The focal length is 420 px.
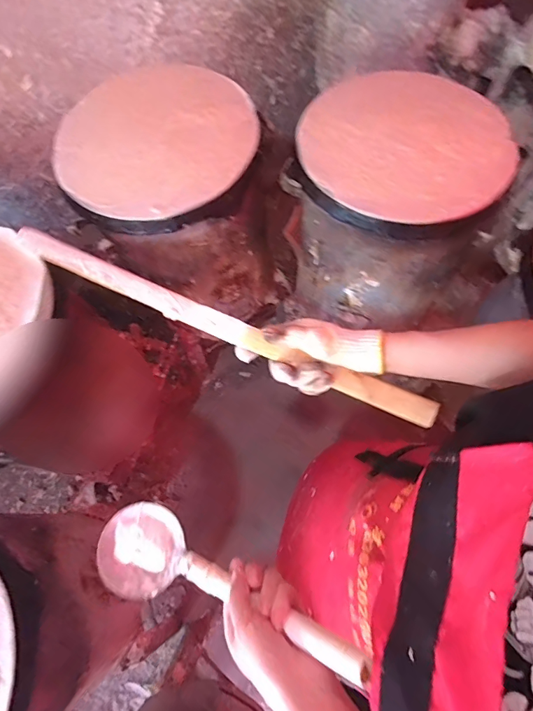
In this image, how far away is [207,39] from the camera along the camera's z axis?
3.935ft

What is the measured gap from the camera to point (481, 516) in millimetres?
270

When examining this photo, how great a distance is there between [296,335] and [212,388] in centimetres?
102.3

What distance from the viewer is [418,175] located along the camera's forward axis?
0.714 m

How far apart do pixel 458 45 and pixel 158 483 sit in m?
1.488

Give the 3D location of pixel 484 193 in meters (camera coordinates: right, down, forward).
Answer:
(0.358, -0.266, 0.685)

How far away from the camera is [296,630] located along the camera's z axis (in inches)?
12.72

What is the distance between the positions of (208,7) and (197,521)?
1490 millimetres

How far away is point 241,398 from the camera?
1.460 metres

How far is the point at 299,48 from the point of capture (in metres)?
1.330

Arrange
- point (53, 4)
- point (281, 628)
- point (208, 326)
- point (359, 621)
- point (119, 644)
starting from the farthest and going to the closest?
point (53, 4), point (119, 644), point (208, 326), point (359, 621), point (281, 628)

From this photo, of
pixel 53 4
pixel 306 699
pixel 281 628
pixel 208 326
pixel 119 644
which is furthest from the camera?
pixel 53 4

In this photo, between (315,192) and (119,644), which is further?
(119,644)

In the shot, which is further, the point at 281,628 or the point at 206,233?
the point at 206,233

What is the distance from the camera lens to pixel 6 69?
3.588ft

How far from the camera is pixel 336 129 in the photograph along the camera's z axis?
29.80 inches

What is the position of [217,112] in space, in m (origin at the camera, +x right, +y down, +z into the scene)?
(-0.091, -0.457, 0.785)

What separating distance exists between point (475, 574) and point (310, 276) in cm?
79.9

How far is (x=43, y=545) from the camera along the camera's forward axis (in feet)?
2.292

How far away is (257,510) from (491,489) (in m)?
1.194

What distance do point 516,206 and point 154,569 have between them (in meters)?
1.290

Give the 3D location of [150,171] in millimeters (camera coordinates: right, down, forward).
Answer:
(-207, -328, 742)

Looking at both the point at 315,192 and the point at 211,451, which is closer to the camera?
the point at 315,192
